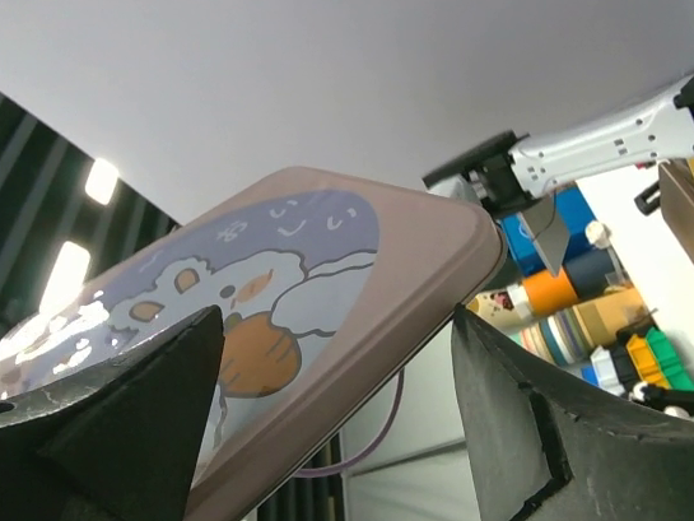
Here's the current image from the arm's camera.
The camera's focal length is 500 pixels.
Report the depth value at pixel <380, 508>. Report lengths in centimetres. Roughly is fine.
229 cm
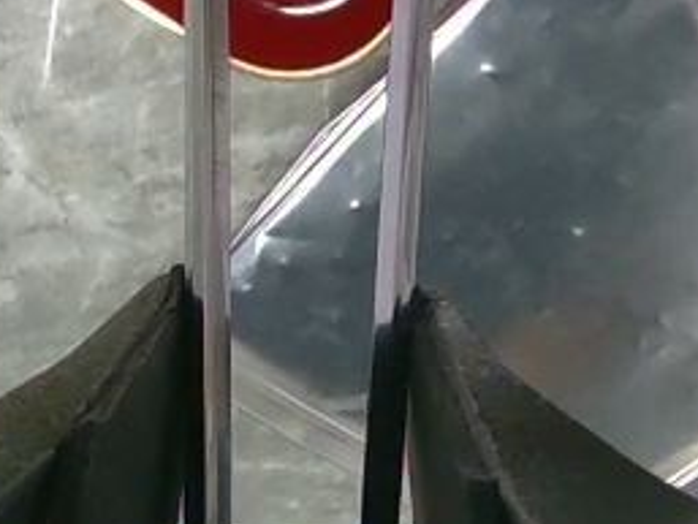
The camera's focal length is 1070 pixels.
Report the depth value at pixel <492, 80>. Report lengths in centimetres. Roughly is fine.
28 cm
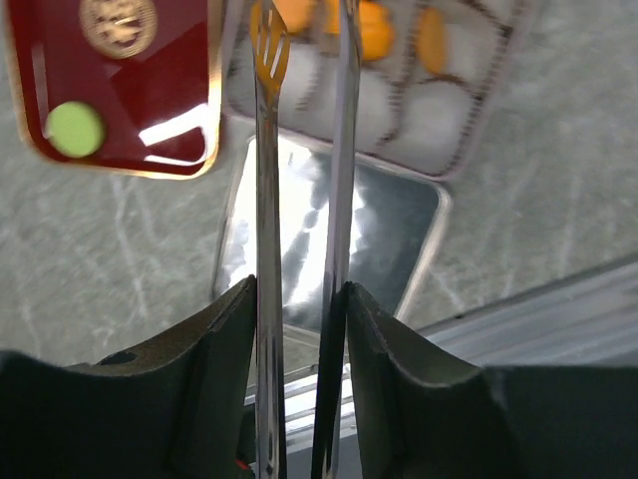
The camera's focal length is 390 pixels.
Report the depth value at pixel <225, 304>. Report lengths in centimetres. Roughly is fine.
11 cm
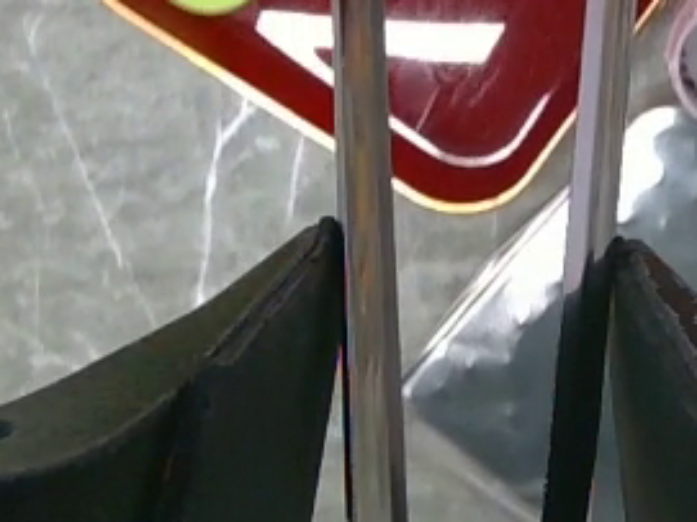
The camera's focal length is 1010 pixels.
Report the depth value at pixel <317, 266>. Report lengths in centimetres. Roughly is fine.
13 cm
